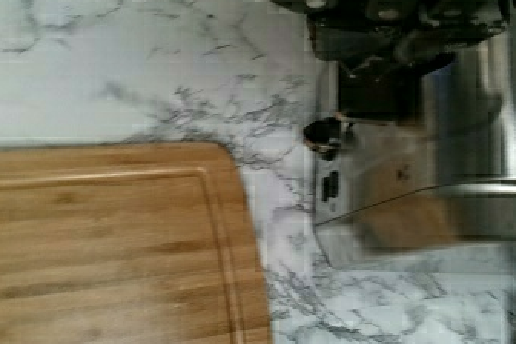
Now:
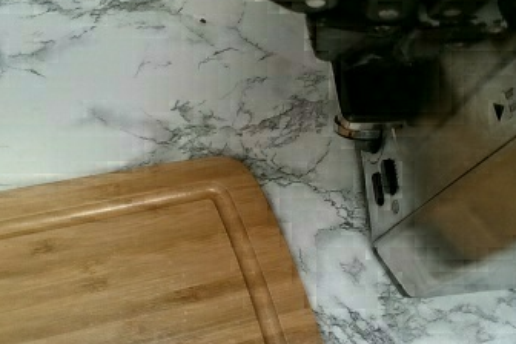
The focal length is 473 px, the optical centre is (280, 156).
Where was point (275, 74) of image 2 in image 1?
[263, 73]
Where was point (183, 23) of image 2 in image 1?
[193, 16]
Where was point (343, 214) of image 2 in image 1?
[297, 198]
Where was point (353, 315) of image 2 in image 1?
[291, 274]
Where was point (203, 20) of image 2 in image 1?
[210, 15]
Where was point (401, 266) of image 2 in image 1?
[331, 247]
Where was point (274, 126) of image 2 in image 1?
[255, 119]
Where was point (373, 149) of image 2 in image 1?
[328, 158]
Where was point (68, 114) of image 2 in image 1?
[89, 85]
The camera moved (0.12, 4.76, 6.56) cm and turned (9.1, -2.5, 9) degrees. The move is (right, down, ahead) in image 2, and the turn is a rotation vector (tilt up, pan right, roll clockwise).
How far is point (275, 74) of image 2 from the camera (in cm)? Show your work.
Same point in image 1: (263, 73)
Lens distortion: small
Corrected for the turn = (263, 73) rotated by (-9.1, 2.5, -9) degrees = (277, 151)
Shift in y = 151 - 74 = 77 px
Pixels from centre = 151 - 156 = -5 px
Depth = (focal length · move down - pixels from centre · move ahead) / shift = (473 · 4.76 - (-5) · 6.56) / 77 = (2251.48 - (-32.8)) / 77 = 2284.28 / 77 = 29.7 cm
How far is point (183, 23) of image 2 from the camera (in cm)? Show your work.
Same point in image 1: (193, 16)
Lens distortion: small
Corrected for the turn = (193, 16) rotated by (-9.1, 2.5, -9) degrees = (202, 108)
Shift in y = 108 - 23 = 85 px
Pixels from centre = 108 - 156 = -48 px
Depth = (focal length · move down - pixels from centre · move ahead) / shift = (473 · 4.76 - (-48) · 6.56) / 85 = (2251.48 - (-314.88)) / 85 = 2566.36 / 85 = 30.2 cm
